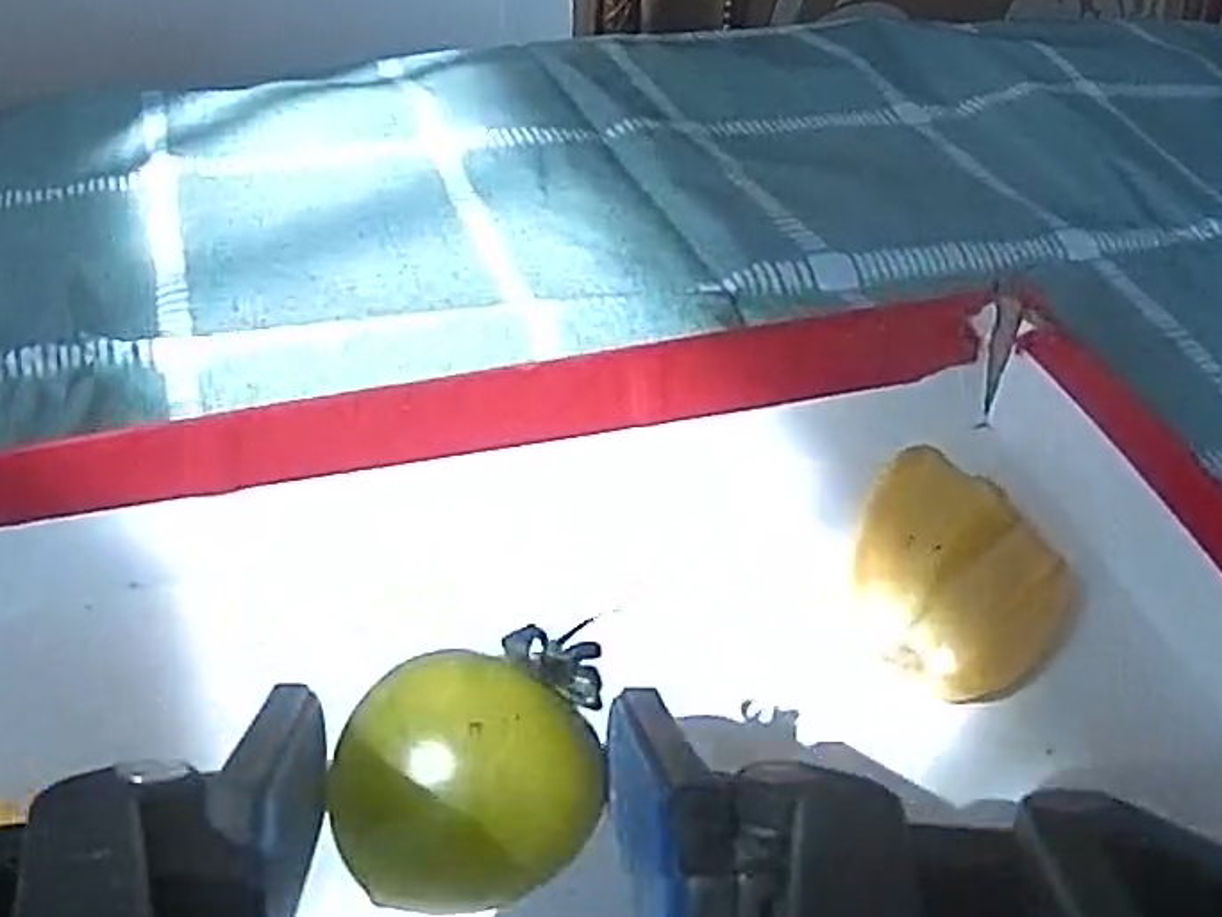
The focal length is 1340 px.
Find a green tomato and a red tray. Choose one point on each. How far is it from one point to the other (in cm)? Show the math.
Green tomato: pixel (465, 803), depth ≈ 13.2 cm
Red tray: pixel (336, 419), depth ≈ 26.0 cm
Gap in the image plane ≈ 4.5 cm
Depth gap = 26.0 − 13.2 = 12.8 cm
Straight-line distance = √(gap in the image plane² + depth gap²) = √(4.5² + 12.8²) = 13.6 cm
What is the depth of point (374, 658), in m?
0.236
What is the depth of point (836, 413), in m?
0.287
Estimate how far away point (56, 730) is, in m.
0.222
